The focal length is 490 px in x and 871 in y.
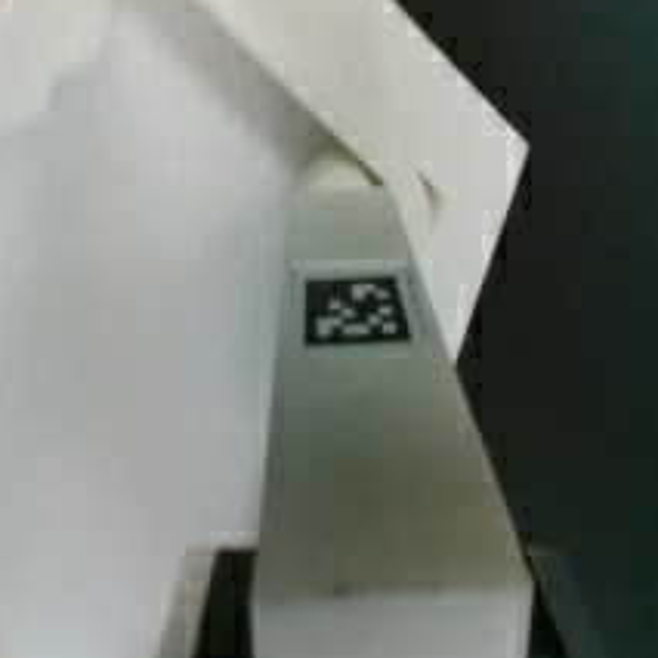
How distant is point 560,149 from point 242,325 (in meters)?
0.128

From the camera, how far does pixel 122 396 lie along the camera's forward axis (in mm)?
192

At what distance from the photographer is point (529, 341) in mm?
200

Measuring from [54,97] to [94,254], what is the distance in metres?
0.033

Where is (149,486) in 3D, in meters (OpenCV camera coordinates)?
(-0.073, 0.036, 0.200)

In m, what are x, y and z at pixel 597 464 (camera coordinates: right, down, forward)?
(0.118, 0.034, 0.213)

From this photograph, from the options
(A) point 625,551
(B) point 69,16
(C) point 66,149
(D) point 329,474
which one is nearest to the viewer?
(D) point 329,474

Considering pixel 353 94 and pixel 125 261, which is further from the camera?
pixel 125 261

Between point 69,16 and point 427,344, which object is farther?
point 69,16

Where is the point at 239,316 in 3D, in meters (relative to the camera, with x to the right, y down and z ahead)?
(-0.035, -0.003, 0.189)

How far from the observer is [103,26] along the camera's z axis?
0.532 ft

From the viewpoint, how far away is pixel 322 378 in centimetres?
8.7

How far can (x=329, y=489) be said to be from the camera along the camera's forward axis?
2.79 inches

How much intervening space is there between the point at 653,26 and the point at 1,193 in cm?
24.0

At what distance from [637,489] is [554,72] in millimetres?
114

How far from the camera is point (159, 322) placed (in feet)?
0.617

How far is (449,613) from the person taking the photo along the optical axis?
6.2 cm

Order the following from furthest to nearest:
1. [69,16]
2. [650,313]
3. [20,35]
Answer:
[650,313] → [69,16] → [20,35]

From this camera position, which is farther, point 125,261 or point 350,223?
point 125,261

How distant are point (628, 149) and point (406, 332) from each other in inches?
5.57

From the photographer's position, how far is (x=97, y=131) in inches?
6.82

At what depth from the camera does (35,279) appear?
0.182 m

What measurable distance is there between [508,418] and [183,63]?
0.493 feet
